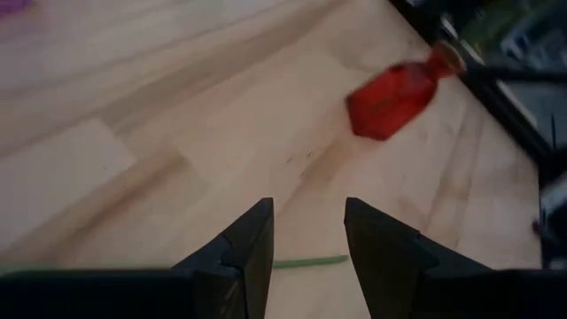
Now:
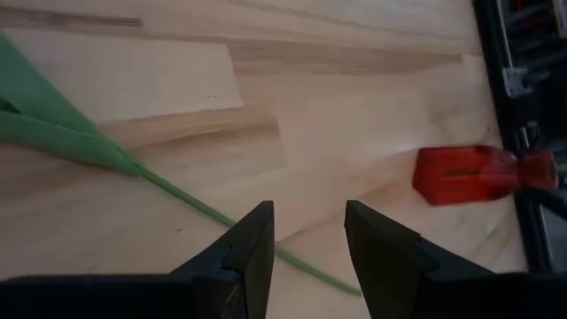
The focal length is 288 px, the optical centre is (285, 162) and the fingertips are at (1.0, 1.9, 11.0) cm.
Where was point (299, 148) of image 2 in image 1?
[217, 165]
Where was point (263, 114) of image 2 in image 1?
[164, 156]
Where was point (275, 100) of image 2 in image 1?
[170, 138]
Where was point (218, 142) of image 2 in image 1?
[129, 207]
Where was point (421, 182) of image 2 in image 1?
[360, 125]
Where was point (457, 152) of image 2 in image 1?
[378, 83]
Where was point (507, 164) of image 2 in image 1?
[420, 70]
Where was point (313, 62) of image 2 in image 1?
[192, 83]
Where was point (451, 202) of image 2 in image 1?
[398, 127]
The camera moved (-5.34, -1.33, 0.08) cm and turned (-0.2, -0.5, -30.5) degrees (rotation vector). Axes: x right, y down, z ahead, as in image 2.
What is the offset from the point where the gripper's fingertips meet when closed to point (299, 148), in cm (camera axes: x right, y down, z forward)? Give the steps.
Match in image 1: (217, 165)
Lens distortion: small
With the camera's turn undone = (217, 165) rotated by (0.2, 0.5, 30.5) degrees = (228, 130)
Disparity in x = 228 − 299 = -71 px
Pixels from centre = 228 − 285 = -57 px
Depth = (focal length × move right − pixels from centre × move ahead) ÷ disparity = (288 × (-5.34) − (-57) × 0.08) ÷ (-71) = (-1537.92 − (-4.56)) ÷ (-71) = -1533.36 ÷ (-71) = 21.6 cm
Right of the camera = (x − centre x) × depth ÷ focal length = (299 − 285) × 21.6 ÷ 288 = 1.1 cm
Down from the camera = (y − centre y) × depth ÷ focal length = (148 − 162) × 21.6 ÷ 288 = -1.1 cm
Offset = (right, down, depth) − fingertips = (1.1, -1.1, 21.6) − (1.0, 1.9, 11.0) = (0.1, -3.0, 10.6) cm
Between the fingers? no
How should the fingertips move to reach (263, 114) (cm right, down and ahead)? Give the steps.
Match in image 1: (164, 156)
Lens distortion: small
With the camera's turn undone = (164, 156) rotated by (0.2, 0.5, 30.5) degrees = (187, 95)
Disparity in x = 187 − 263 = -76 px
Pixels from centre = 187 − 285 = -98 px
Depth = (focal length × move right − pixels from centre × move ahead) ÷ disparity = (288 × (-5.34) − (-98) × 0.08) ÷ (-76) = (-1537.92 − (-7.84)) ÷ (-76) = -1530.08 ÷ (-76) = 20.1 cm
Right of the camera = (x − centre x) × depth ÷ focal length = (263 − 285) × 20.1 ÷ 288 = -1.5 cm
Down from the camera = (y − centre y) × depth ÷ focal length = (114 − 162) × 20.1 ÷ 288 = -3.4 cm
Offset = (right, down, depth) − fingertips = (-1.5, -3.4, 20.1) − (1.0, 1.9, 11.0) = (-2.5, -5.3, 9.1) cm
Between the fingers? no
